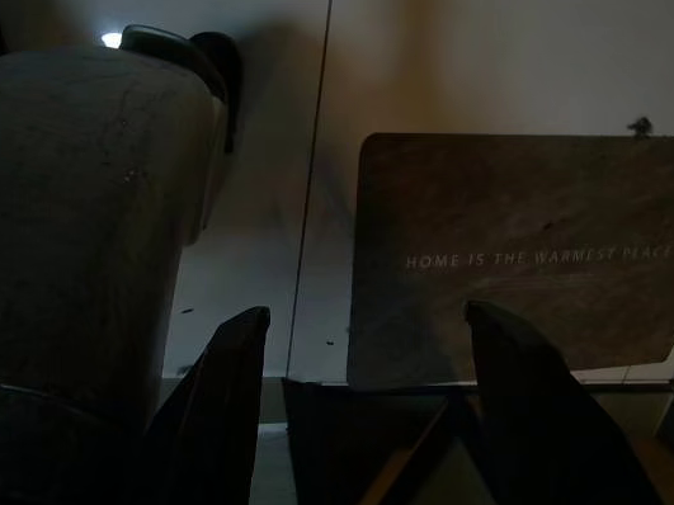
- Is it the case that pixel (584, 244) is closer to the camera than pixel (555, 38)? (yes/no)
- No.
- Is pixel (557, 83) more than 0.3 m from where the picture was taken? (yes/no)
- Yes.
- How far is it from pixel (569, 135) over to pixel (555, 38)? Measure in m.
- 0.118 m.
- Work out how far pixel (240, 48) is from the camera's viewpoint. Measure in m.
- 0.545 m.
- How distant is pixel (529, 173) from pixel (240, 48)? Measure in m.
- 0.383 m.
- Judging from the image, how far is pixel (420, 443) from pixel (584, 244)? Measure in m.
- 0.370 m.
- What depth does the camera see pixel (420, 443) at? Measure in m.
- 0.767 m.
